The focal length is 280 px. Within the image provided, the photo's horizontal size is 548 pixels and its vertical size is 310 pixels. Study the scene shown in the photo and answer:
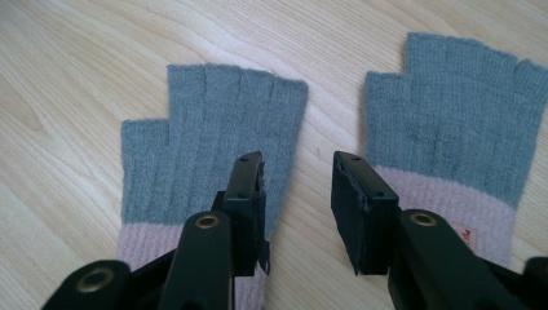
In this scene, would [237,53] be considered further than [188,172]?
Yes

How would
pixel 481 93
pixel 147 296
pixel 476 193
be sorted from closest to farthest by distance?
pixel 147 296 < pixel 476 193 < pixel 481 93

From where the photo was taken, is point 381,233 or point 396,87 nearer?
point 381,233

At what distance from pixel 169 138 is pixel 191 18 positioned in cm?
9.3

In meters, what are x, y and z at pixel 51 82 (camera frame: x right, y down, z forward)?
(-0.155, -0.052, 0.195)

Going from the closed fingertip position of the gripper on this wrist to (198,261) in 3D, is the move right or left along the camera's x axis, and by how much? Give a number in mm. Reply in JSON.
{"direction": "left", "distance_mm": 24}

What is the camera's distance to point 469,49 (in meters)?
0.185

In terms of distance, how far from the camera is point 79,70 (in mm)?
196

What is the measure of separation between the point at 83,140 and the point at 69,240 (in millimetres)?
64

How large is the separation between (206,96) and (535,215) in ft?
0.704

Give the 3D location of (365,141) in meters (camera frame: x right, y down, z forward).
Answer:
(0.059, -0.009, 0.178)

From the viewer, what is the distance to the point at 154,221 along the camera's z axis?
16.6cm

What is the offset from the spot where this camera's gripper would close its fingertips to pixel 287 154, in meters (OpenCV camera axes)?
(0.000, -0.009, 0.062)

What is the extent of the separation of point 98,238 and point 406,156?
19.0 centimetres

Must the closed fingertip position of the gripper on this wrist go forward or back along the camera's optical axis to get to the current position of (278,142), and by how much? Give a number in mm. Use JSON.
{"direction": "forward", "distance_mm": 64}

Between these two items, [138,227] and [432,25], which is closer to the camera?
[138,227]

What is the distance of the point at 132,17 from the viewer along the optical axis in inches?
8.11

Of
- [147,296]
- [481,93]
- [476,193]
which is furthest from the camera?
[481,93]

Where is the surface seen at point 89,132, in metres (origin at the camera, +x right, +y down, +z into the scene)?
(-0.121, -0.016, 0.184)

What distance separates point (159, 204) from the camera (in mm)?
168

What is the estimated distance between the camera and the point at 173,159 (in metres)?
0.176

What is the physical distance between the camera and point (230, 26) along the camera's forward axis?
202 millimetres

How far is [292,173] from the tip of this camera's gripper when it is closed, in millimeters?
62

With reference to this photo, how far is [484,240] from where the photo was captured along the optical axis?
0.493ft

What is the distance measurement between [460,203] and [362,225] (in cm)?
11.4

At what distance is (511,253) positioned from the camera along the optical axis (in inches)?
6.29
